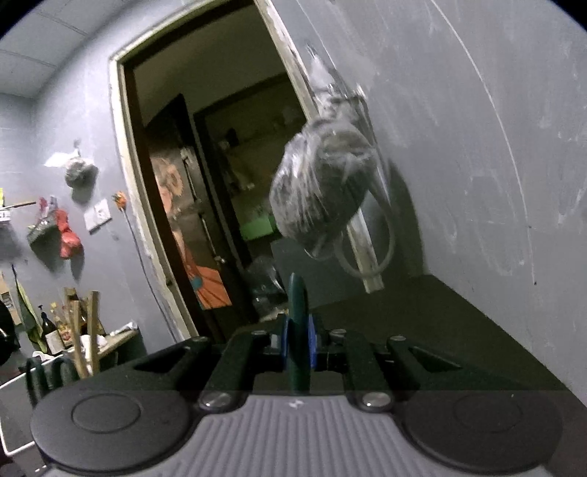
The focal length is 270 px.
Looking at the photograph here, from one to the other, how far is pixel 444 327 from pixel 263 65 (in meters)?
2.20

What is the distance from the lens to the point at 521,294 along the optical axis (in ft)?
0.73

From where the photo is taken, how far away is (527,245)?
0.646ft

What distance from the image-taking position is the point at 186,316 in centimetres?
101.3

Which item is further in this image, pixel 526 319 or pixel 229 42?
pixel 229 42

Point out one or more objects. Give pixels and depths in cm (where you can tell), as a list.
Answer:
- dark table (459, 323): 34.0 cm
- thin dark green utensil (296, 305)

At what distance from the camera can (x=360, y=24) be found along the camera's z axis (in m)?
0.37

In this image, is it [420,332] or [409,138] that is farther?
[409,138]

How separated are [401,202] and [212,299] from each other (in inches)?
60.52

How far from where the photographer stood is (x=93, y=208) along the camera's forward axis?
947 mm

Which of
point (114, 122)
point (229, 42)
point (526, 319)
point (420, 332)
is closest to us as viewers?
point (526, 319)

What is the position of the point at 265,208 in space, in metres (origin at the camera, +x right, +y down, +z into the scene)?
(-0.258, -0.361, 2.186)

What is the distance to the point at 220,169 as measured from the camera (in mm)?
2119

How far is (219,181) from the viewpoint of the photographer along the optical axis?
2021mm

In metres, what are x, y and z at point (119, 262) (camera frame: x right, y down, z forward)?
(-0.751, 0.041, 0.973)

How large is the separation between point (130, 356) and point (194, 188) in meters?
1.14

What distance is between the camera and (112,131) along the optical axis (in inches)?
34.90

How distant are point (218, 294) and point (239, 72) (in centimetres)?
171.2
